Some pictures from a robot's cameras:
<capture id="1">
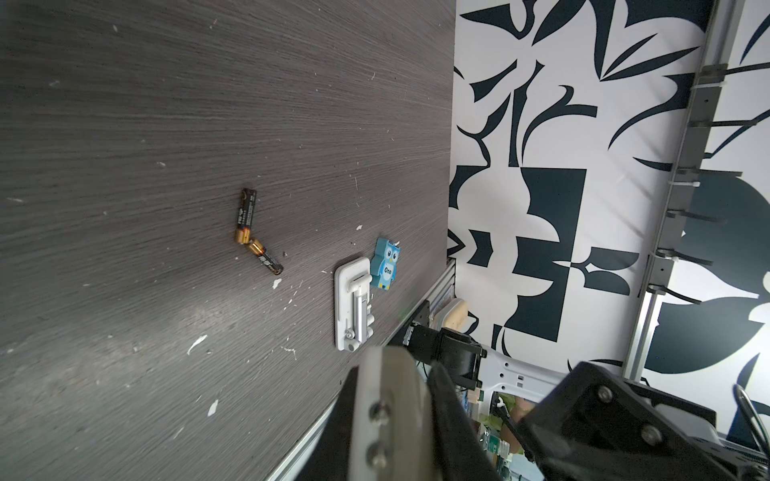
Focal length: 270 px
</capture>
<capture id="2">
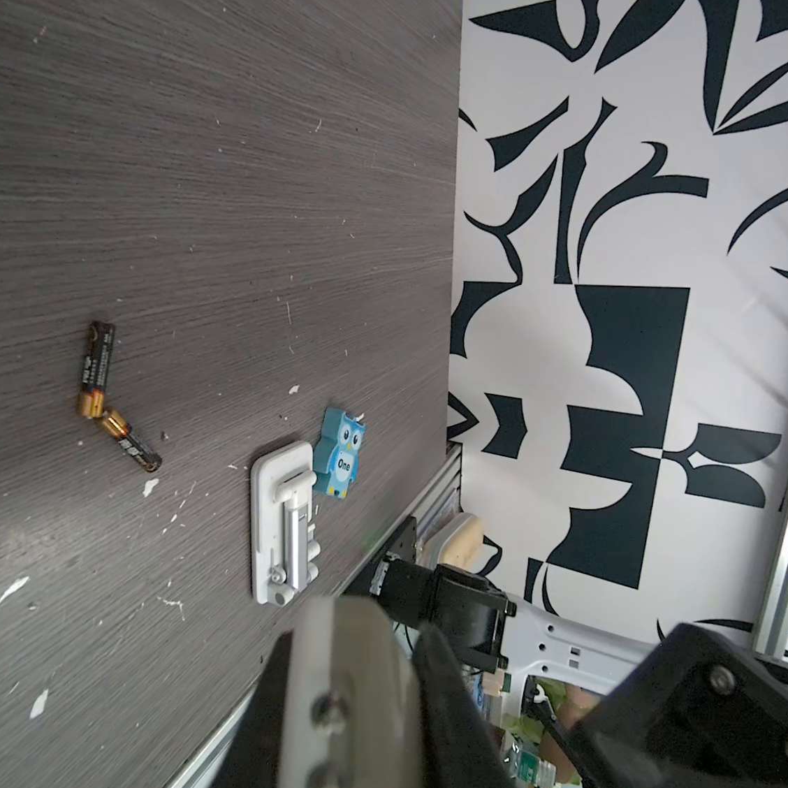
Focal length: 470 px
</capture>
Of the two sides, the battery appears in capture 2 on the left.
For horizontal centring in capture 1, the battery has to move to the right.
